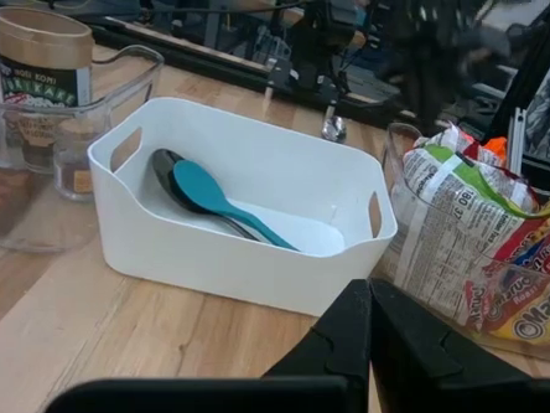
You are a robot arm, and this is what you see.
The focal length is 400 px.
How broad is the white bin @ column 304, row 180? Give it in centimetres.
19.0
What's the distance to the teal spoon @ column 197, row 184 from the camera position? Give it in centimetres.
34.9
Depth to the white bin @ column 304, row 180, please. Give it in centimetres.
38.3
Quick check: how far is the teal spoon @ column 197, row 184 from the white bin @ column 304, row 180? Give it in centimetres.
9.7
